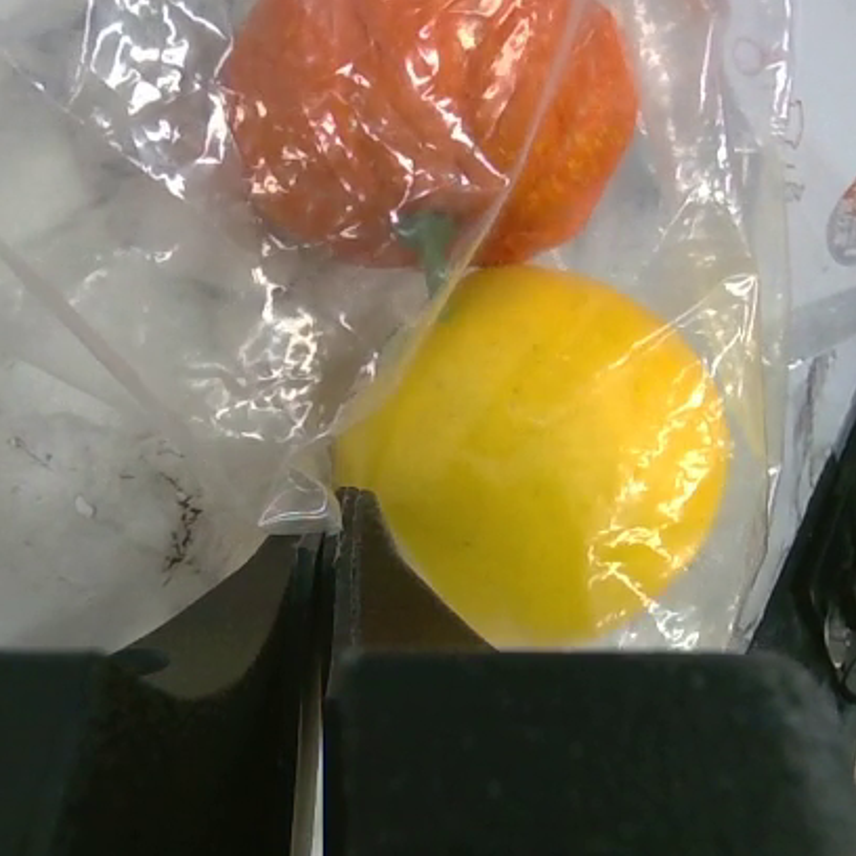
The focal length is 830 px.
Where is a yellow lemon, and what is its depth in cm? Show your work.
Position in the image: (544, 456)
Edges: (414, 357), (685, 565)
Size in pixels = sqrt((685 - 414)^2 + (565 - 357)^2) = 342 px
Real size ≈ 6.7 cm
Distance from the camera = focal length * real size / size in pixels = 830 * 6.7 / 342 = 16.3 cm
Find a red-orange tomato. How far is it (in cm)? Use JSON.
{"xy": [410, 43], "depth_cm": 15.4}
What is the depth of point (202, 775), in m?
0.049
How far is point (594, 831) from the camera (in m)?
0.029
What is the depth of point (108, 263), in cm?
15.9
